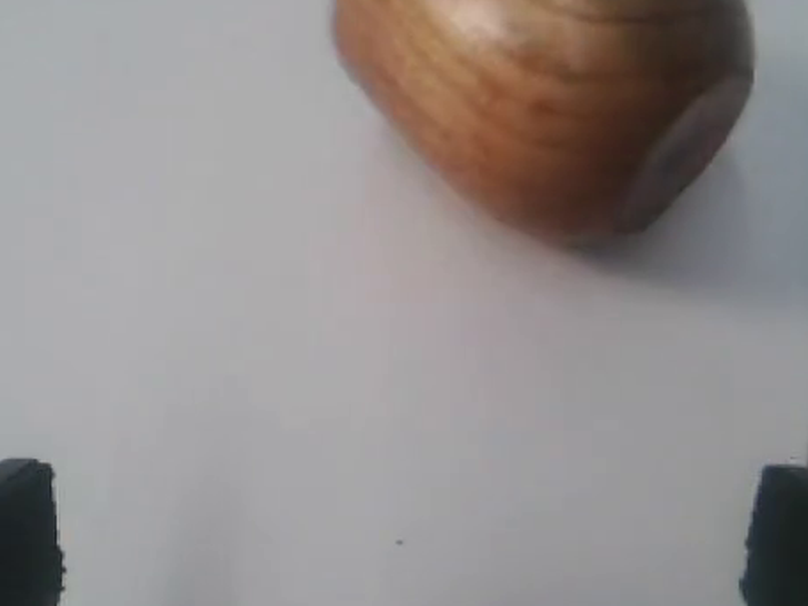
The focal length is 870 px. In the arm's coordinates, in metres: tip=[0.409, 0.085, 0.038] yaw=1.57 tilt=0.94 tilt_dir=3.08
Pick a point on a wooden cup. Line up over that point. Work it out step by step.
Wooden cup: pixel (546, 50)
Where the gripper would land: (377, 603)
Error right in the picture ≈ 0.026 m
Error up in the picture ≈ 0.082 m
Picture right, in the arm's axes = (cos(yaw), sin(yaw)) = (cos(1.57), sin(1.57)) = (0.001, 1.000)
Picture up, in the arm's axes = (-sin(yaw), cos(yaw)) = (-1.000, 0.001)
Move = error right × picture right + error up × picture up = 0.026 × (0.001, 1.000) + 0.082 × (-1.000, 0.001) = (-0.082, 0.026) m
Goal = tip + move = (0.409, 0.085) + (-0.082, 0.026) = (0.327, 0.111) m
Distance to move = √((-0.082)² + 0.026²) = 0.086 m
Lined up already (within 0.02 m)? 0.086 ≥ 0.02, so no
